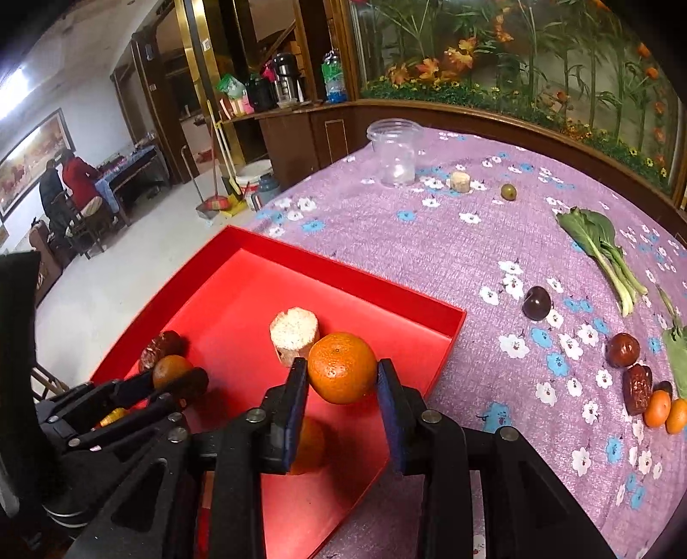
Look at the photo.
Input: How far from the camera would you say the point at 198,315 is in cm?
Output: 22.1 cm
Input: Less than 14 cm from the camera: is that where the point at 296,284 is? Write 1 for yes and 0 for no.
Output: 0
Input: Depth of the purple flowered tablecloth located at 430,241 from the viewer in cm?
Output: 25.8 cm
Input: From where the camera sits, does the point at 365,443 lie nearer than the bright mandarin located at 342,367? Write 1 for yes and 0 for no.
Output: 0
